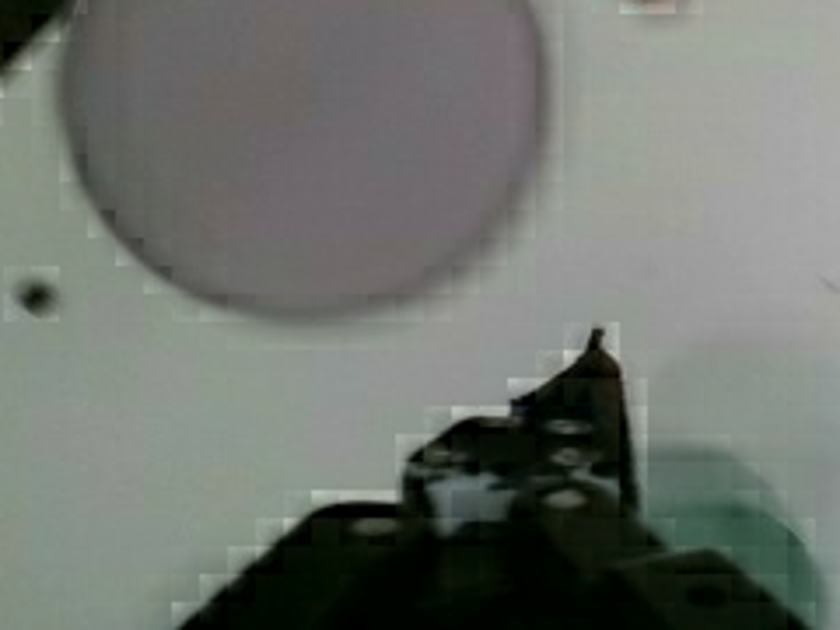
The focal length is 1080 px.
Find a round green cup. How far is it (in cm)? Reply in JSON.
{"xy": [736, 533], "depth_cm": 54.7}
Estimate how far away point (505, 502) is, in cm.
11.6
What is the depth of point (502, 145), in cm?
54.6
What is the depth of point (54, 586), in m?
0.536
